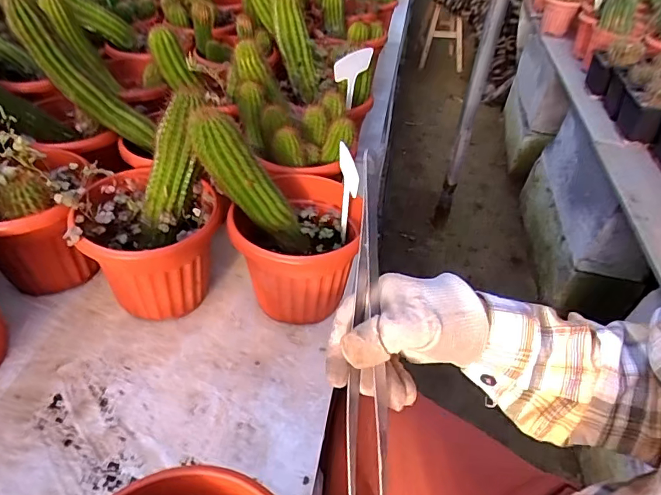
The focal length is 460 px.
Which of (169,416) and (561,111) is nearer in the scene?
(169,416)

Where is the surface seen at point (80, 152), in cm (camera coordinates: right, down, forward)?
(-39.5, -15.1, 72.2)

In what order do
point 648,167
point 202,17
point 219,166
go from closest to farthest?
point 219,166 < point 202,17 < point 648,167

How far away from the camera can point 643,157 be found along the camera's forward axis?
1.223 m

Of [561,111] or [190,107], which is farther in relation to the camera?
[561,111]

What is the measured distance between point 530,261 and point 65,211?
1360 mm

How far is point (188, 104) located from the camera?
58.9cm

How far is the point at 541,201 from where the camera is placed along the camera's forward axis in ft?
5.108

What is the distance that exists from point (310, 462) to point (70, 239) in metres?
0.386

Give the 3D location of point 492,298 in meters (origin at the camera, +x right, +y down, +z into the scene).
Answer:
(0.124, 0.039, 0.347)

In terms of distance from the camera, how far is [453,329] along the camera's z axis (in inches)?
12.21

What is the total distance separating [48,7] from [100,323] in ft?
1.843

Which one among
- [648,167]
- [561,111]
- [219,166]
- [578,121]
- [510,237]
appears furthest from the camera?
[561,111]

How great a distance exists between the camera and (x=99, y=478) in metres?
0.508

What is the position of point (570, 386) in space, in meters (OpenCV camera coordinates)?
(0.178, 0.103, 0.338)

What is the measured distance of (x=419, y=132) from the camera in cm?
224.8

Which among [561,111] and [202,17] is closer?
[202,17]

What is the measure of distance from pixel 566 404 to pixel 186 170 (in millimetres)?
516

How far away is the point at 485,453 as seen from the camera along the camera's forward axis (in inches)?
20.61

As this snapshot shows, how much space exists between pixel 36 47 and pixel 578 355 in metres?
0.734

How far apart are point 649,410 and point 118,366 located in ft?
1.933

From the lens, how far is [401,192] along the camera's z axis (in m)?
1.777

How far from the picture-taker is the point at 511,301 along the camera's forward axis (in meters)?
0.348
